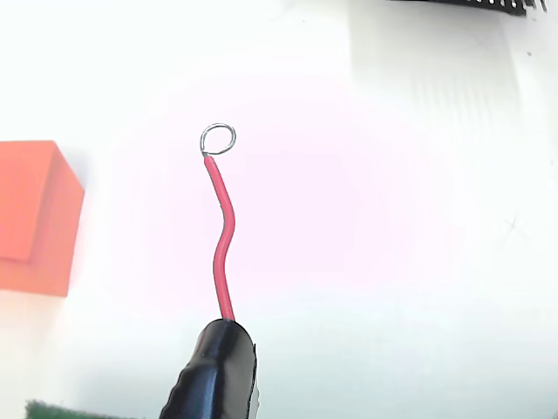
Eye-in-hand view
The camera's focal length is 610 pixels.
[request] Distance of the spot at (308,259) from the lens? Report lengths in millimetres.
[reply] 244 millimetres.
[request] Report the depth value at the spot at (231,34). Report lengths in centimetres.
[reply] 29.7 centimetres.
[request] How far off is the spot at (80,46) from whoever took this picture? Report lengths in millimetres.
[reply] 299 millimetres.
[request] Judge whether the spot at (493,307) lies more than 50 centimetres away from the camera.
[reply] Nope.
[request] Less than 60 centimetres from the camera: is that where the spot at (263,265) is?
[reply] Yep.
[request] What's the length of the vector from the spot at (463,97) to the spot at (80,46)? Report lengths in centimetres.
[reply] 20.4 centimetres.
